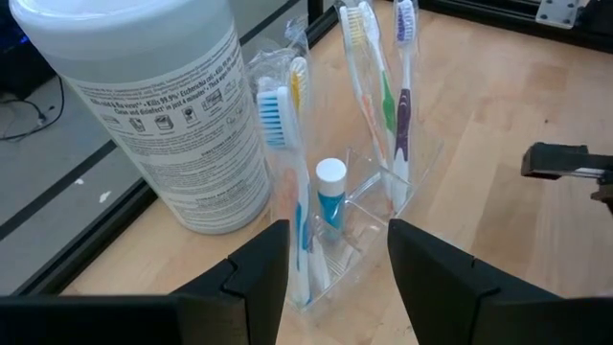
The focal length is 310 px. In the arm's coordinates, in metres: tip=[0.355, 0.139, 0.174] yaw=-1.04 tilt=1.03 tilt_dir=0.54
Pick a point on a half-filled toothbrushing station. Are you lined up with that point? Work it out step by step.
Half-filled toothbrushing station: pixel (369, 207)
Where the gripper would land if it went straight down: (327, 336)
Gap right in the image ≈ 0.046 m
Gap up in the image ≈ 0.117 m
Image right, in the arm's axes = (cos(yaw), sin(yaw)) = (cos(-1.04), sin(-1.04)) = (0.506, -0.862)
Image up, in the arm's axes = (-sin(yaw), cos(yaw)) = (0.862, 0.506)
Move = gap right * image right + gap up * image up = 0.046 * (0.506, -0.862) + 0.117 * (0.862, 0.506) = (0.124, 0.020) m
New position = tip + move = (0.355, 0.139) + (0.124, 0.020) = (0.479, 0.159) m
Distance to move = sqrt(0.124^2 + 0.020^2) = 0.126 m
Lined up (within 0.02 m)? 0.126 >= 0.02, so no
